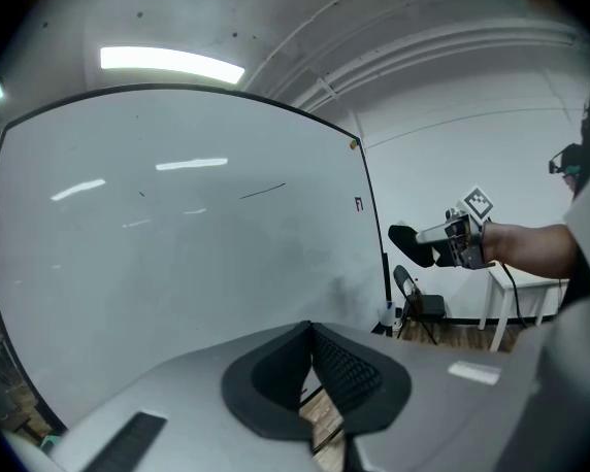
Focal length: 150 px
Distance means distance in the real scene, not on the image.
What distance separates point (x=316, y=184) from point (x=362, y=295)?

44.3 centimeters.

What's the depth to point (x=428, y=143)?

116.5 centimeters.

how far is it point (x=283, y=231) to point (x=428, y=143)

186.8 centimeters.

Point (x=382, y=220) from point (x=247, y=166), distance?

174.5 centimeters.

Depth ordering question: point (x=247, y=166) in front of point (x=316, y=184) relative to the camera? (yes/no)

Yes.

